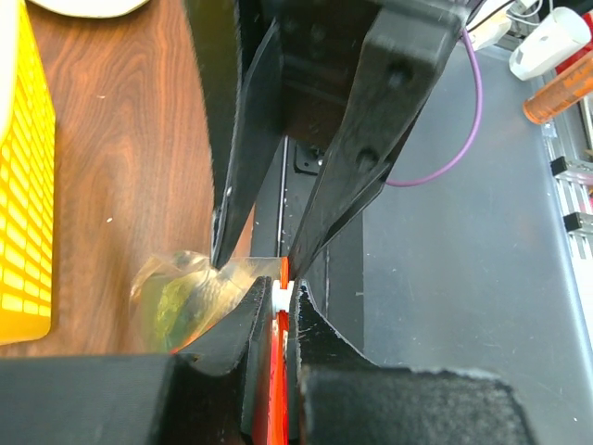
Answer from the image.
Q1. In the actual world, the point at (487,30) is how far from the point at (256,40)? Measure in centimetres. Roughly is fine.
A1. about 75 centimetres

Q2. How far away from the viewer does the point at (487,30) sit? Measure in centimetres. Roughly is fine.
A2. about 69 centimetres

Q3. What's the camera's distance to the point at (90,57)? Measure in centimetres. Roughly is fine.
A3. about 46 centimetres

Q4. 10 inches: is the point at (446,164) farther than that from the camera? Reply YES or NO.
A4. YES

